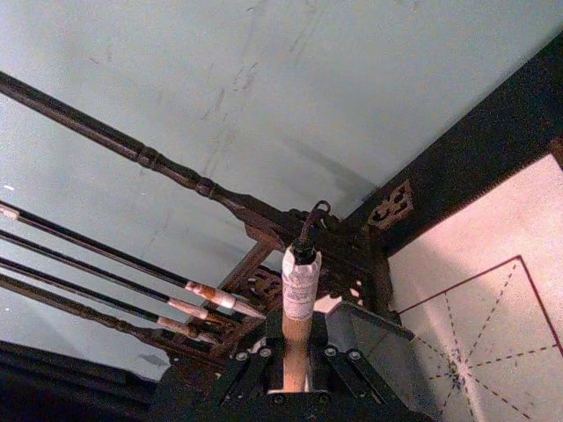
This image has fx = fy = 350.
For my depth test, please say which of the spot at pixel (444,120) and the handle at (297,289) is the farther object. The spot at pixel (444,120).
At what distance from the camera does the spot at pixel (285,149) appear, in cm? About 34.4 centimeters.
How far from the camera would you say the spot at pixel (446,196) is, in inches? About 10.4 inches.
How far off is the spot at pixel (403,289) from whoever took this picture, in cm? About 25.9 centimeters.
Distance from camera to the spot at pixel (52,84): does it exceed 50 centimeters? No.
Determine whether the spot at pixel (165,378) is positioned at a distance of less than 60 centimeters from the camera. No.
